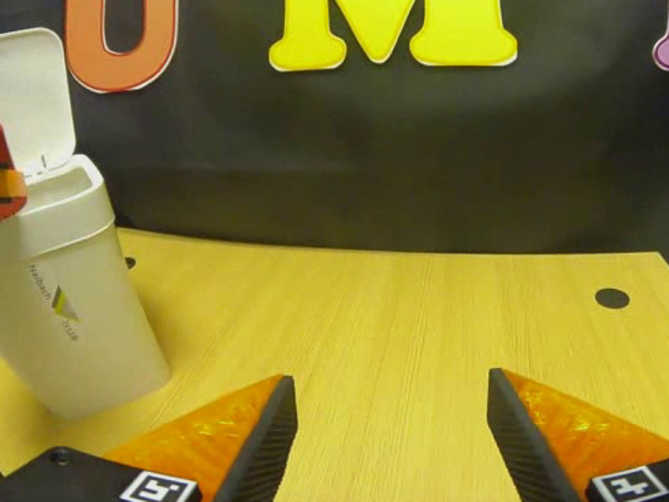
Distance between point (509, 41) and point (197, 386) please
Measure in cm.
Approx. 65.4 cm

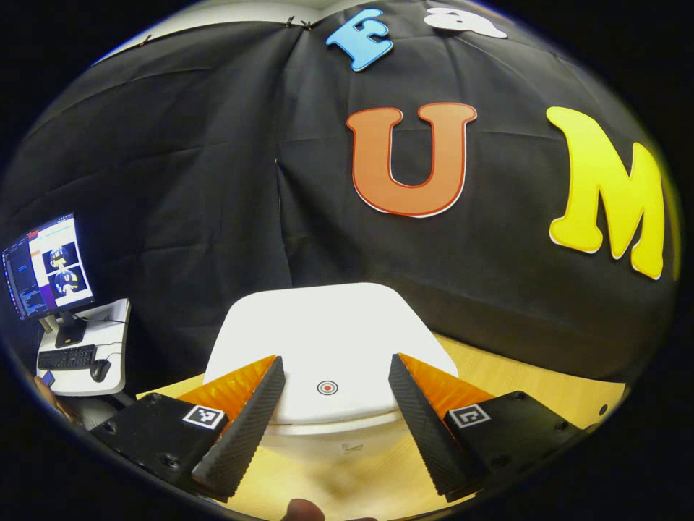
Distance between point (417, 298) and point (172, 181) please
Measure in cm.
Approx. 76.6 cm

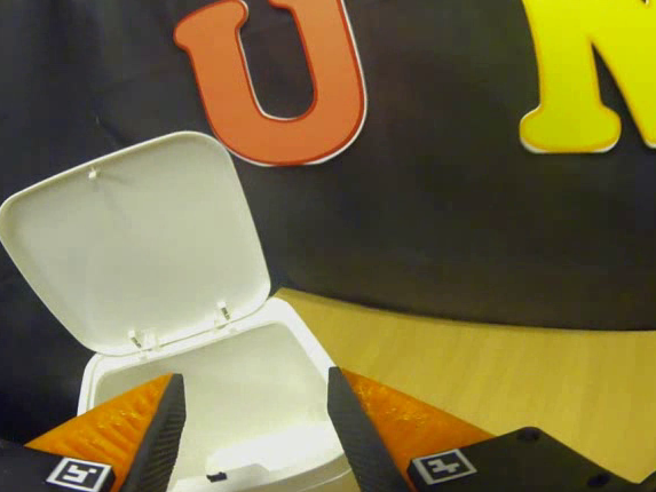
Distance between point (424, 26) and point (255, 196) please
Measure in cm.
Approx. 39.4 cm

